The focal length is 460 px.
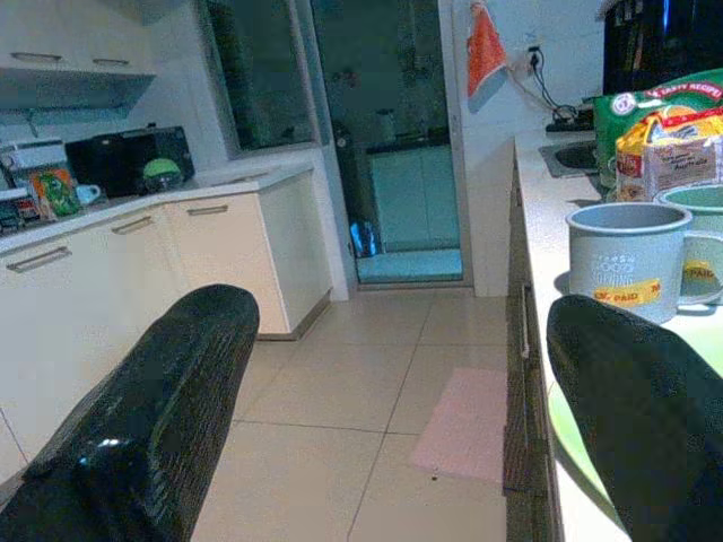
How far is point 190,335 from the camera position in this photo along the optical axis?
0.244 feet

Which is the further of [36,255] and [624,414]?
[36,255]

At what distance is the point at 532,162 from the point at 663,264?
0.815m

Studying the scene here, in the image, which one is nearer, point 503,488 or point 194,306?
point 194,306

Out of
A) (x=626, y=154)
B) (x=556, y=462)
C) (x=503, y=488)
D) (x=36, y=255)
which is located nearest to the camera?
(x=556, y=462)

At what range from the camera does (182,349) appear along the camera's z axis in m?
0.071

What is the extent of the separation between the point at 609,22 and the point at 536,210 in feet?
1.024

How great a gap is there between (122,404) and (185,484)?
17 millimetres

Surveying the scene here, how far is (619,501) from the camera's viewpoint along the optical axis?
0.250 feet

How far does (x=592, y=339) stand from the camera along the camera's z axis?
83mm

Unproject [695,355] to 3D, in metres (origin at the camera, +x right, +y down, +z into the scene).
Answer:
(0.050, 0.013, 0.070)

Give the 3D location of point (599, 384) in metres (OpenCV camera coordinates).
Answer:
(0.041, 0.020, 0.079)

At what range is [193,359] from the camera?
70 millimetres

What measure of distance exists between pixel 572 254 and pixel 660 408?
0.330 metres

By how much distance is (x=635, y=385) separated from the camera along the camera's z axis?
0.070 m

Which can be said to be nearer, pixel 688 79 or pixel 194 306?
pixel 194 306

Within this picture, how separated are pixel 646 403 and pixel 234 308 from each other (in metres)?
0.071

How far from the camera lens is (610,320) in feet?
0.271

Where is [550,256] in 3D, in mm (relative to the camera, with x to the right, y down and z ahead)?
(205, -16, 508)

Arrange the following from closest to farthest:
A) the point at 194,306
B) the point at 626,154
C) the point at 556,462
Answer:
the point at 194,306, the point at 556,462, the point at 626,154

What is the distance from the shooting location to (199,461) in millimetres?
72

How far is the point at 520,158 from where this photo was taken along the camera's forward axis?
3.834ft

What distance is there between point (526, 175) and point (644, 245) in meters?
0.669
